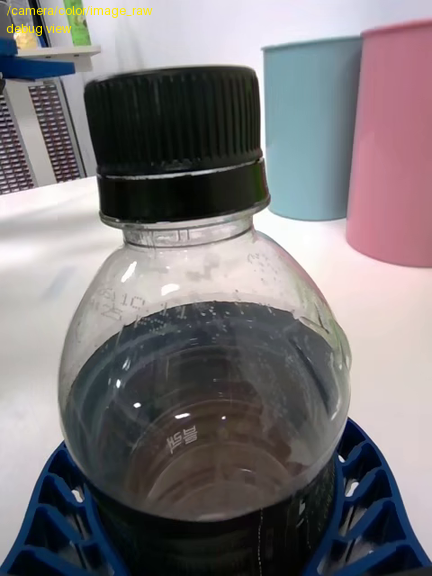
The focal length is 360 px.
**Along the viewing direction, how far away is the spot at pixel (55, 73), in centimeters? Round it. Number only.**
43

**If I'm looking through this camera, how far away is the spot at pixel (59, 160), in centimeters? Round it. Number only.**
309

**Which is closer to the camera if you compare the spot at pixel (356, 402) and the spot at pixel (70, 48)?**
spot at pixel (356, 402)

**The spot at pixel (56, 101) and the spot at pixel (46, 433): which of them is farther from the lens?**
spot at pixel (56, 101)

